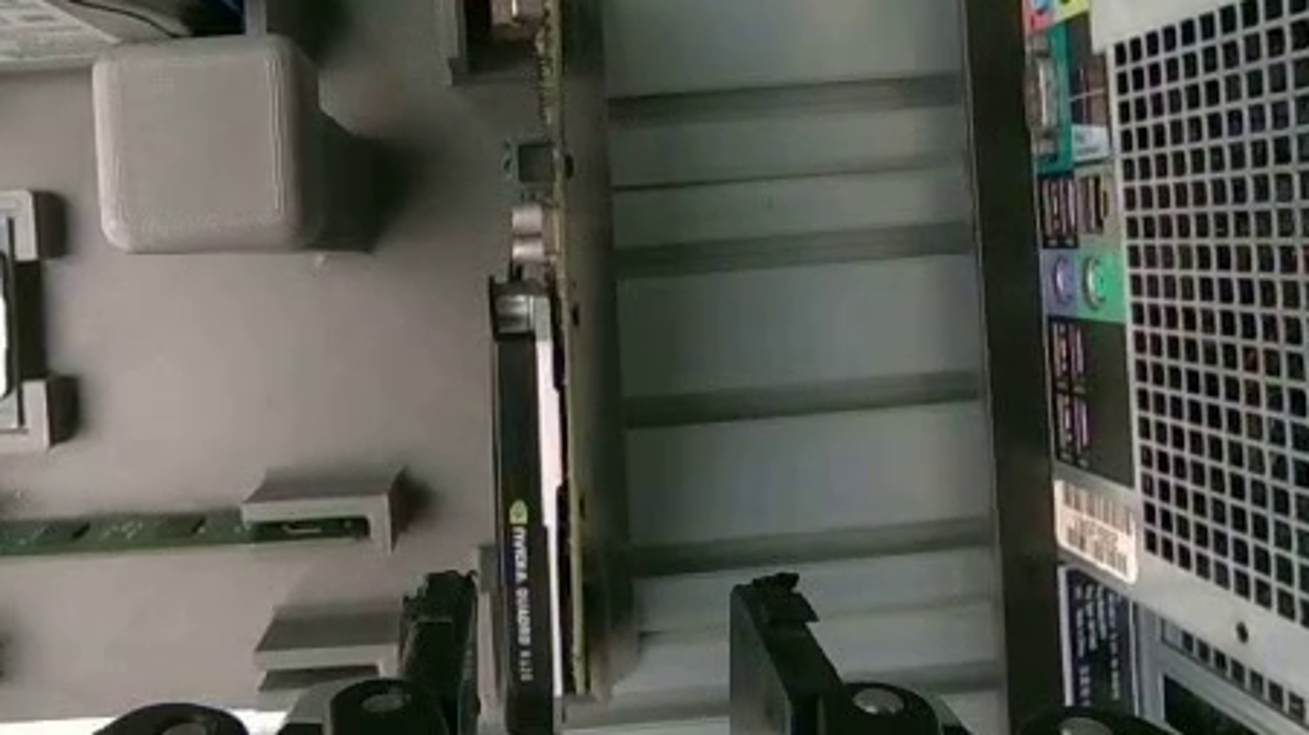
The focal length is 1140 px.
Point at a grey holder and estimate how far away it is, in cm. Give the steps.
Position in the image: (218, 151)
Opposite edges: (229, 39), (238, 250)
Apparent size = sqrt((238 - 229)**2 + (250 - 39)**2) = 211 px
Real size ~ 2.9 cm
Distance = focal length * real size / apparent size = 1140 * 2.9 / 211 = 15.7 cm
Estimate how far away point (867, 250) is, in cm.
30.0
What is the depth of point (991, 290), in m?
0.285
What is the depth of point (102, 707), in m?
0.297
